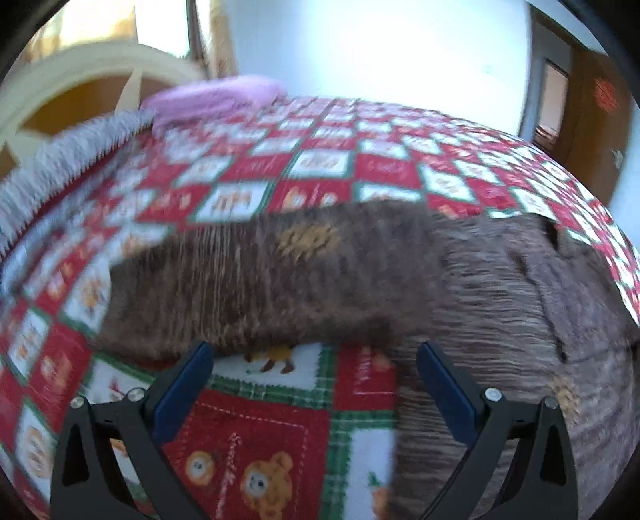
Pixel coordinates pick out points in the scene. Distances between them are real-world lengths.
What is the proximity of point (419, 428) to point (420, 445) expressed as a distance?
0.011m

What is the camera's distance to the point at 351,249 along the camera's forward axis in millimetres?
208

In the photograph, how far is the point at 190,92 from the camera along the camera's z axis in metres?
0.647

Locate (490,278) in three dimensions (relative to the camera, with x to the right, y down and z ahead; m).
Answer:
(0.162, 0.005, 0.181)

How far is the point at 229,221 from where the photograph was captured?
0.251 meters

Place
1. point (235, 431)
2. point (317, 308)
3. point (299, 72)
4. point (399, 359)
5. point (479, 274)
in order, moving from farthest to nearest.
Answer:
point (299, 72) > point (479, 274) > point (317, 308) > point (399, 359) > point (235, 431)

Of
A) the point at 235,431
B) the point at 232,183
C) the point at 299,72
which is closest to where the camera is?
the point at 235,431

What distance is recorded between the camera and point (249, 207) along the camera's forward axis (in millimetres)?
270

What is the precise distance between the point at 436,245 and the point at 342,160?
8.43 inches

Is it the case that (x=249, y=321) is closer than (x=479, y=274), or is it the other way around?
(x=249, y=321)

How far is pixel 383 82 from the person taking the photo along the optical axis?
129.3 centimetres

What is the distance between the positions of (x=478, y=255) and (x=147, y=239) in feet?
1.176

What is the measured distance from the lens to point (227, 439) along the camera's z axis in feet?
0.357

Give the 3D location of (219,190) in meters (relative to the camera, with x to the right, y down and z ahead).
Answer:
(-0.126, -0.111, 0.302)

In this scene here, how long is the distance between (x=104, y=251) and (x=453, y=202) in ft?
1.488

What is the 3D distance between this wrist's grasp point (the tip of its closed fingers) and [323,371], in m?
0.027

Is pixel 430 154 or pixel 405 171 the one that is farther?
pixel 430 154

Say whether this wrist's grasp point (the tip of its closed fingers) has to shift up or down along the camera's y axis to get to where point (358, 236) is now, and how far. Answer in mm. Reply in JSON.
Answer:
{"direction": "up", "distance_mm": 68}

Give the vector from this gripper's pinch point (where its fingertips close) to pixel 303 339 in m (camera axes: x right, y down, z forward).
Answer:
(-0.005, 0.006, 0.014)

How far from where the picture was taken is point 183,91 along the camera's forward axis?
0.658 meters

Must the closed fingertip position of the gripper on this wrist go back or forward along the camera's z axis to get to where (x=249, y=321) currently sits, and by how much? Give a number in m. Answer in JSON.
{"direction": "forward", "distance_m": 0.025}

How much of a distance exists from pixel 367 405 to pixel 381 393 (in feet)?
0.038

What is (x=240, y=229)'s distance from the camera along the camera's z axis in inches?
9.22

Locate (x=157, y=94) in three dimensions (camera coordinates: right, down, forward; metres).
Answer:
(-0.726, -0.836, 0.739)

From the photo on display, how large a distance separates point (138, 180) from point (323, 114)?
1.789ft

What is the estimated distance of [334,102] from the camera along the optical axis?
0.824 meters

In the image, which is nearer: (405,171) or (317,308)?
(317,308)
